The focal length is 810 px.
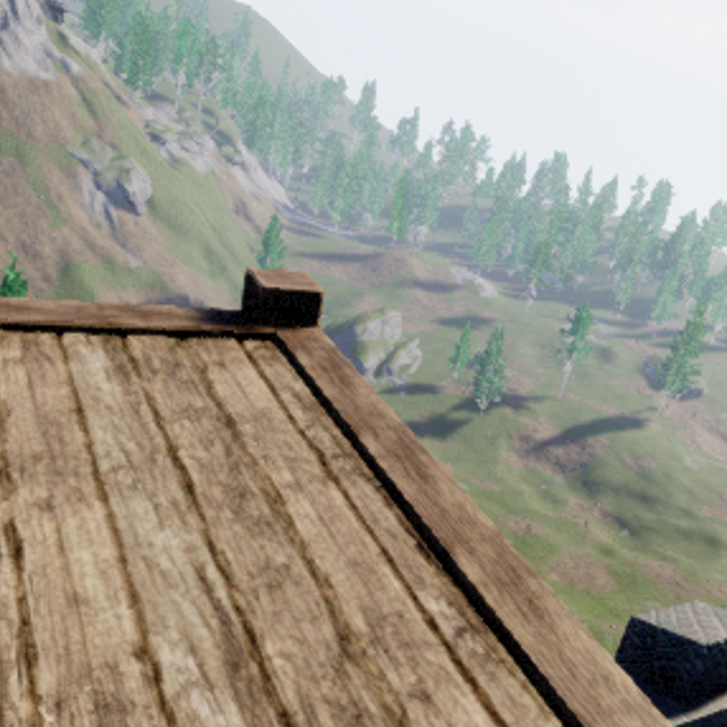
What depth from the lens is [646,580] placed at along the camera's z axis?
203ft

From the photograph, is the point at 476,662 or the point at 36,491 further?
the point at 36,491

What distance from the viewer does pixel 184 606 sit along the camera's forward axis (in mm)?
2277

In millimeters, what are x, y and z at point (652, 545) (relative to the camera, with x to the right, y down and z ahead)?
(26902, 16929, 70982)

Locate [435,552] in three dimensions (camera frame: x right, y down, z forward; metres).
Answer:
(0.25, 0.62, 2.64)

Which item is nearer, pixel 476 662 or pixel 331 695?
pixel 331 695

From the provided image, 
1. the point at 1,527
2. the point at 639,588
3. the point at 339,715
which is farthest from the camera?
the point at 639,588

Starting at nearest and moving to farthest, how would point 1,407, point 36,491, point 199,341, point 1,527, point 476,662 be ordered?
point 476,662, point 1,527, point 36,491, point 1,407, point 199,341

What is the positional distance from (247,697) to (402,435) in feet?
4.78

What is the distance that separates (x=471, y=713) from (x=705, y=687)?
9503mm

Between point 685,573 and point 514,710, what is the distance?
226 feet

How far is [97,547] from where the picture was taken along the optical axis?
8.07ft

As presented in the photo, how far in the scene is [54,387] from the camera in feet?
10.9

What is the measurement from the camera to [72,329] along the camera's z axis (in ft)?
12.4

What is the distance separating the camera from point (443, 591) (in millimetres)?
2481

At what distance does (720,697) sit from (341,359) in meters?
8.93

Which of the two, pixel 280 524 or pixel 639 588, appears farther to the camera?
pixel 639 588

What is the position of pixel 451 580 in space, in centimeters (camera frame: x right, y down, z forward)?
(29, 69, 253)

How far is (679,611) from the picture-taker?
34.9 ft

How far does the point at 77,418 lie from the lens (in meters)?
3.15

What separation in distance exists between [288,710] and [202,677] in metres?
0.22

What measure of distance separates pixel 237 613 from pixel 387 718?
0.53m

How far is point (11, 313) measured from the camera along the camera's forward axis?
3.73m
